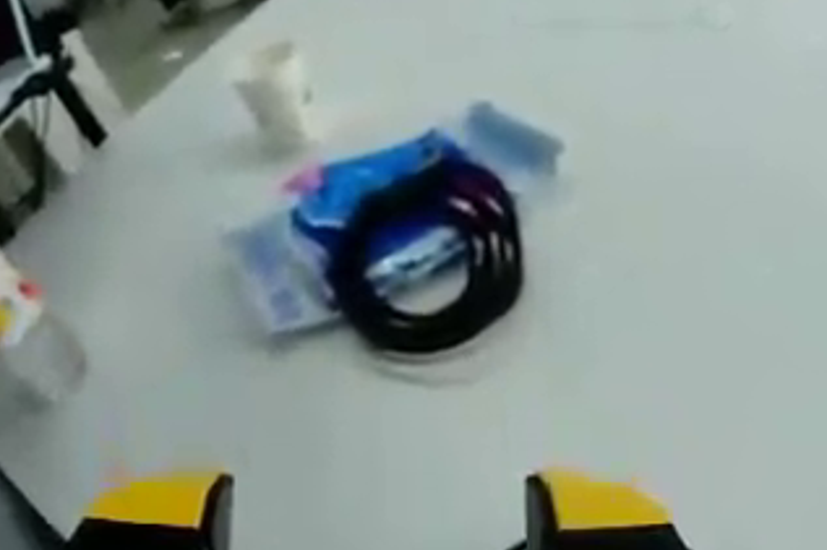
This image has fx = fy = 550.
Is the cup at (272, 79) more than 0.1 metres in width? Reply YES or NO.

NO

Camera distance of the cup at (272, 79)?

approximately 0.432 metres

